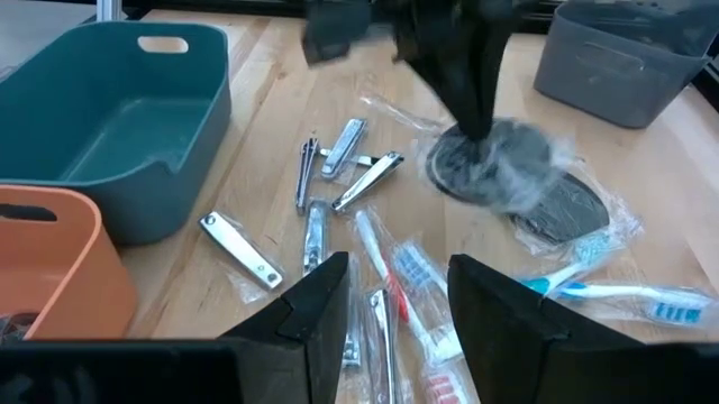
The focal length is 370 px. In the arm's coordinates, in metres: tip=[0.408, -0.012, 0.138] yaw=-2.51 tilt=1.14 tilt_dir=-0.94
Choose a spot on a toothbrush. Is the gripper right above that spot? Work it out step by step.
Toothbrush: pixel (677, 306)
Spot straight below the gripper: (377, 403)
Offset right in the picture ≈ 0.195 m
Offset up in the picture ≈ 0.055 m
Picture right, in the arm's axes = (cos(yaw), sin(yaw)) = (cos(-2.51), sin(-2.51)) = (-0.807, -0.590)
Picture up, in the arm's axes = (-sin(yaw), cos(yaw)) = (0.590, -0.807)
Move = offset right * picture right + offset up * picture up = 0.195 * (-0.807, -0.590) + 0.055 * (0.590, -0.807) = (-0.125, -0.159) m
New position = tip + move = (0.408, -0.012) + (-0.125, -0.159) = (0.283, -0.171) m
Distance to move = sqrt((-0.125)^2 + (-0.159)^2) = 0.202 m
Lined up (within 0.02 m)? 0.202 >= 0.02, so no
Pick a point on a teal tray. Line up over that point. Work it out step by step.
Teal tray: pixel (116, 108)
Spot straight below the gripper: (377, 403)
Offset right in the picture ≈ -0.256 m
Offset up in the picture ≈ 0.255 m
Picture right, in the arm's axes = (cos(yaw), sin(yaw)) = (cos(-2.51), sin(-2.51)) = (-0.807, -0.590)
Picture up, in the arm's axes = (-sin(yaw), cos(yaw)) = (0.590, -0.807)
Move = offset right * picture right + offset up * picture up = -0.256 * (-0.807, -0.590) + 0.255 * (0.590, -0.807) = (0.357, -0.055) m
New position = tip + move = (0.408, -0.012) + (0.357, -0.055) = (0.765, -0.067) m
Distance to move = sqrt(0.357^2 + (-0.055)^2) = 0.361 m
Lined up already (within 0.02 m)? 0.361 >= 0.02, so no
